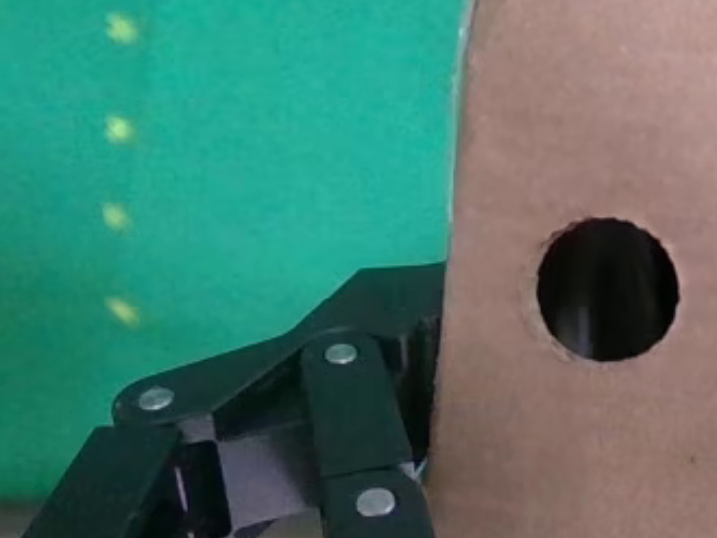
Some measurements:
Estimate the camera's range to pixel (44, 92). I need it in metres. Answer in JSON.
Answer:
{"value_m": 0.563}
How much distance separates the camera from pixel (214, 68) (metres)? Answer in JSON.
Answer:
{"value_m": 0.586}
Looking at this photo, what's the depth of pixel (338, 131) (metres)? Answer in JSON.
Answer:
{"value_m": 0.602}
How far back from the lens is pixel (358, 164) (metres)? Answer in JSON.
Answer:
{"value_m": 0.604}
